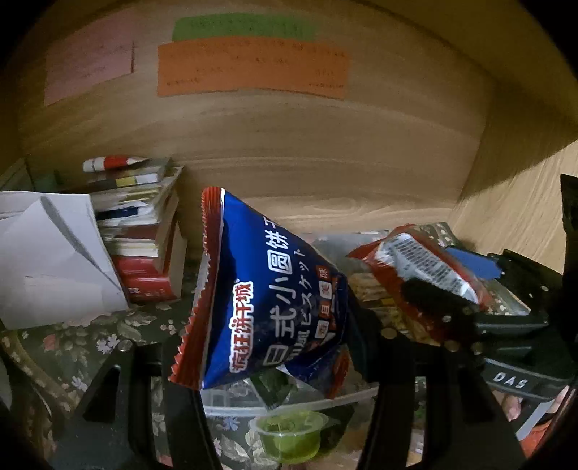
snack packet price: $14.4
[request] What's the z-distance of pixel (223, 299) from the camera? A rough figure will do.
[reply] That's 7 cm.
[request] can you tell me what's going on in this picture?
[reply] a black gripper is holding a blue snack packet above a container of other items, with a stack of books and papers to the left and a wooden panel behind.
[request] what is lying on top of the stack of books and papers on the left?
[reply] a red and white pen or marker
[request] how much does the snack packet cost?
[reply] $14.4
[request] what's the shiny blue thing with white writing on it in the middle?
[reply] it's a blue snack packet with white chinese characters printed on it.
